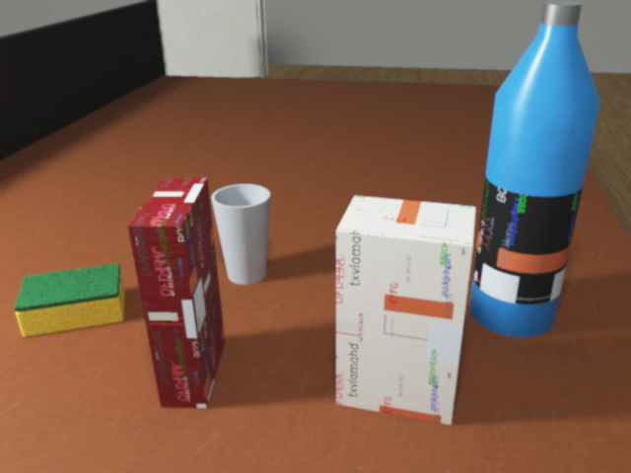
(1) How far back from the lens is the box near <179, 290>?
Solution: Its depth is about 0.459 m.
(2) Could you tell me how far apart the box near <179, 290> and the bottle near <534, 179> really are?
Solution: I get 0.318 m.
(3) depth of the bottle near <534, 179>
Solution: Approximately 0.520 m.
